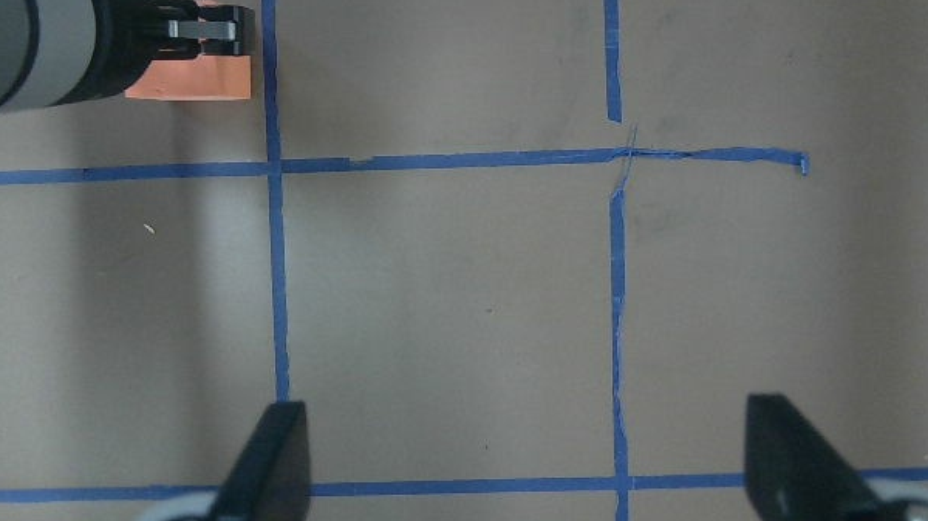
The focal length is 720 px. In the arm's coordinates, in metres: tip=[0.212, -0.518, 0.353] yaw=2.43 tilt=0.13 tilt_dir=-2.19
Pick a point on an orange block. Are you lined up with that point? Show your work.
Orange block: at (206, 78)
Spot straight below the gripper: (497, 249)
Offset right in the picture ≈ -0.181 m
Offset up in the picture ≈ 0.119 m
Picture right, in the arm's axes = (cos(yaw), sin(yaw)) = (cos(2.43), sin(2.43)) = (-0.757, 0.653)
Picture up, in the arm's axes = (-sin(yaw), cos(yaw)) = (-0.653, -0.757)
Move = offset right * picture right + offset up * picture up = -0.181 * (-0.757, 0.653) + 0.119 * (-0.653, -0.757) = (0.059, -0.208) m
Target = tip + move = (0.212, -0.518) + (0.059, -0.208) = (0.271, -0.726) m
Length of the move = sqrt(0.059^2 + (-0.208)^2) = 0.216 m
Lined up (within 0.02 m)? 0.216 >= 0.02, so no
